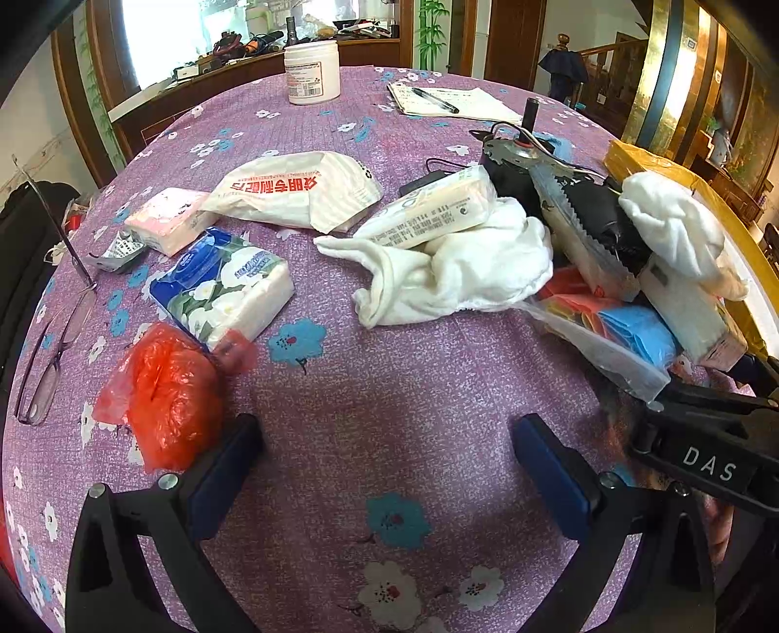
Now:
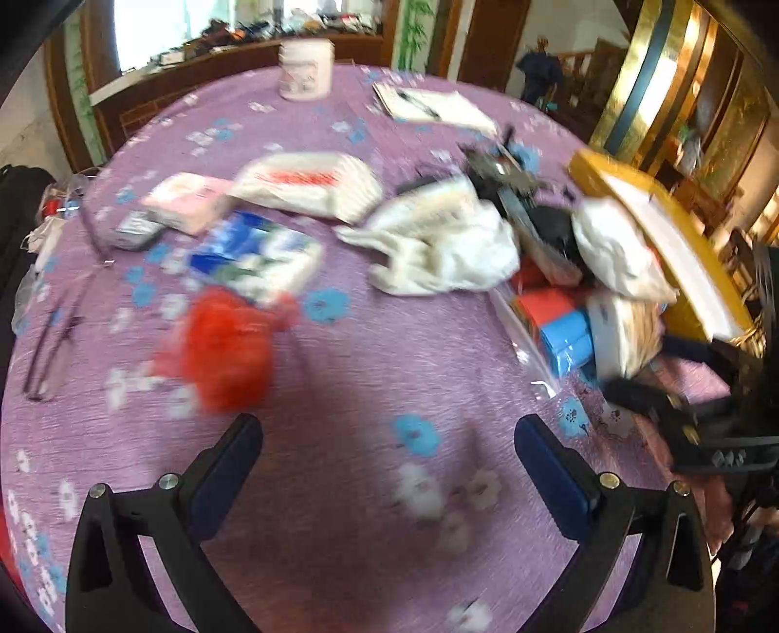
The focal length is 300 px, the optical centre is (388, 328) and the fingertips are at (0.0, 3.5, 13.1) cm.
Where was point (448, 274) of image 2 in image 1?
[452, 291]
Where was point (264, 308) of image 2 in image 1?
[212, 351]
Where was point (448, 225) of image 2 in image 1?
[453, 225]
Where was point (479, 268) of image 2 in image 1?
[495, 278]
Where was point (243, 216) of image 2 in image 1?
[211, 234]
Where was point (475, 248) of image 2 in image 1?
[490, 252]
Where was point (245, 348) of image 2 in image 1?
[183, 399]
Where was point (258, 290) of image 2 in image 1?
[208, 327]
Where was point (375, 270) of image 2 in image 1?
[355, 294]
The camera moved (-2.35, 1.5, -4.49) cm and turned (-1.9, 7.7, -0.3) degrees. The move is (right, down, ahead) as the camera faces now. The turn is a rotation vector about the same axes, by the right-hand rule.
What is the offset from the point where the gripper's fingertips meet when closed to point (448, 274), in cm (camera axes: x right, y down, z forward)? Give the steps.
In image 1: (452, 291)
Lens distortion: small
With the camera's turn undone = (452, 291) rotated by (1.9, -7.7, 0.3) degrees = (411, 282)
Shift in x = 411 - 448 = -37 px
Pixels from centre = 411 - 388 = 23 px
Depth = (focal length * move right - pixels from centre * move ahead) / shift = (300 * (-2.35) - 23 * (-4.49)) / (-37) = (-705 - (-103.27)) / (-37) = -601.73 / (-37) = 16.3 cm
Right of the camera = (x - centre x) * depth / focal length = (448 - 388) * 16.3 / 300 = 3.3 cm
Down from the camera = (y - centre y) * depth / focal length = (274 - 328) * 16.3 / 300 = -2.9 cm
From the fingertips = (right, down, depth) - fingertips = (3.3, -2.9, 16.3) - (0.0, 3.5, 13.1) = (3.3, -6.4, 3.2) cm
Between the fingers? no
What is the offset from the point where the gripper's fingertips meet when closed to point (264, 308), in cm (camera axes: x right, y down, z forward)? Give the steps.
In image 1: (212, 351)
Lens distortion: too large to triangulate
Estimated depth: about 14.3 cm
Right of the camera: about -6.3 cm
Down from the camera: about -1.0 cm
From the fingertips = (right, down, depth) - fingertips = (-6.3, -1.0, 14.3) - (0.0, 3.5, 13.1) = (-6.3, -4.5, 1.2) cm
Between the fingers? no
